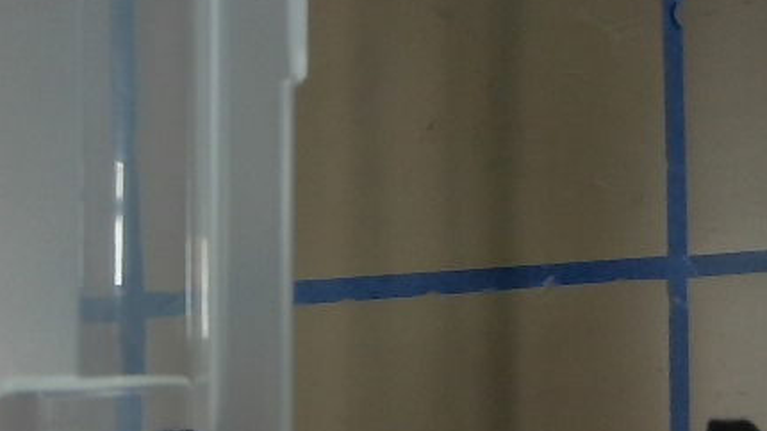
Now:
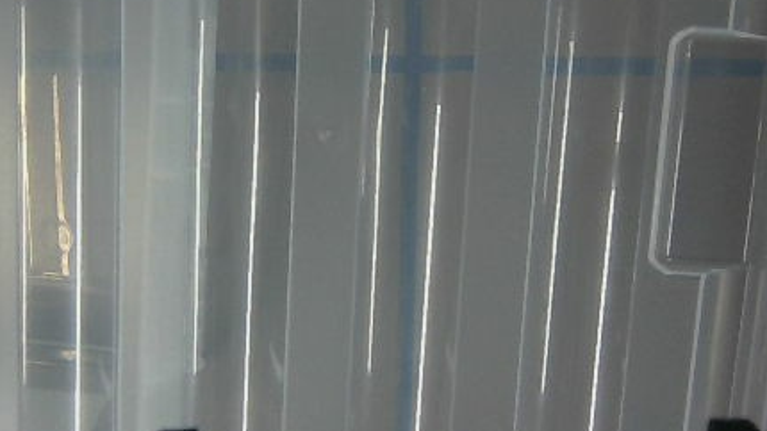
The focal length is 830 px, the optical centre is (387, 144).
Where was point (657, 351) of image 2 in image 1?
out of view
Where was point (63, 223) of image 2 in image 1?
out of view
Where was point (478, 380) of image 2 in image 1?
out of view
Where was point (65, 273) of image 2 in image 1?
out of view
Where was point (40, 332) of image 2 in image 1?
out of view
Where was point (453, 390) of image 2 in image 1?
out of view
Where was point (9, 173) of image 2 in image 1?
out of view
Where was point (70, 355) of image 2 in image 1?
out of view
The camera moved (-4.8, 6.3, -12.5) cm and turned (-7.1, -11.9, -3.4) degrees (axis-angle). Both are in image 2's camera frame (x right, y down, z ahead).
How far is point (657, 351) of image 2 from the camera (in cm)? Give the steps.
Match in image 1: out of view, so can't triangulate
Depth ≈ 49.4 cm
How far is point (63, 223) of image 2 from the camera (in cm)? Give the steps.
Match in image 1: out of view, so can't triangulate
Depth ≈ 46.9 cm
